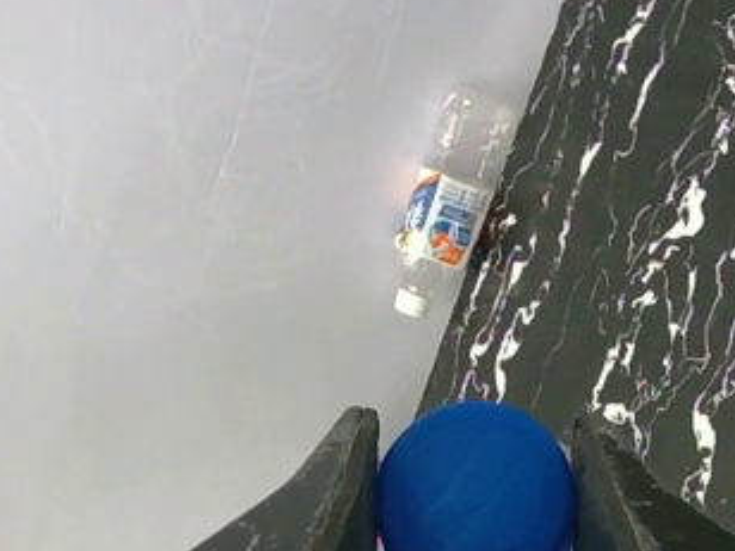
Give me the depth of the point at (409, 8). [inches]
30.2 inches
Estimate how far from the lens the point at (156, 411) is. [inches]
31.9 inches
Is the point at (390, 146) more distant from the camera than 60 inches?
No
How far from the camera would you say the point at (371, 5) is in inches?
29.9 inches
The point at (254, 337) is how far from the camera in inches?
32.2 inches
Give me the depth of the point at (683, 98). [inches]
23.8 inches
